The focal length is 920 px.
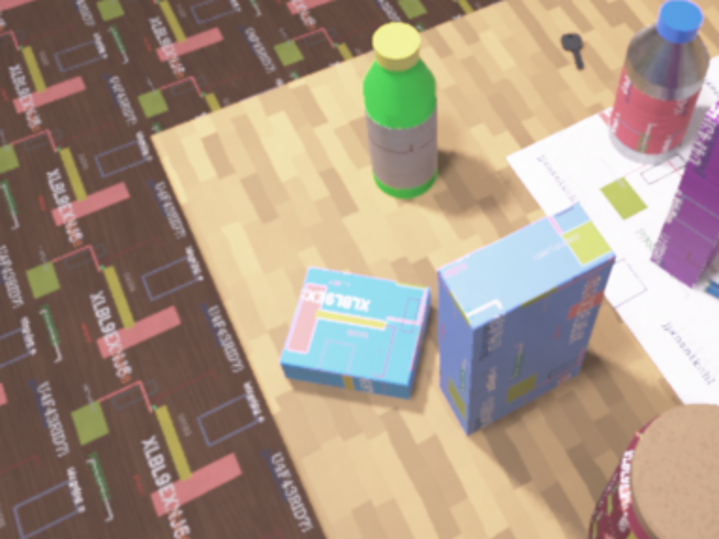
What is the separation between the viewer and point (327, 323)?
64.3 cm

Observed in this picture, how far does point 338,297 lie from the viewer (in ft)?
2.138

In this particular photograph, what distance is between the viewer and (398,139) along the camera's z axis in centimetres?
64.7

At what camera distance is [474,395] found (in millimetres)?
562

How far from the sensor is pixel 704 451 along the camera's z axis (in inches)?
18.05
